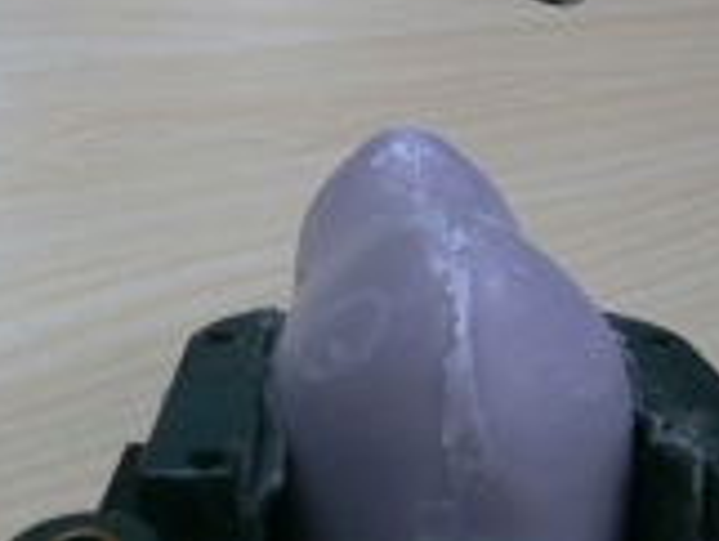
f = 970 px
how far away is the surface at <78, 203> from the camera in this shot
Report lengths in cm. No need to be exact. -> 33 centimetres or so.
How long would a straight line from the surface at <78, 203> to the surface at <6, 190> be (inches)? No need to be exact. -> Close to 1 inch.
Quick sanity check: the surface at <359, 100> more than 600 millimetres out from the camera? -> no
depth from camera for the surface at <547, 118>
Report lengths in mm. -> Close to 444 millimetres.
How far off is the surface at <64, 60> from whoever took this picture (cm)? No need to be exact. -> It's 39 centimetres away.
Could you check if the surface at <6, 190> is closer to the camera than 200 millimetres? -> no
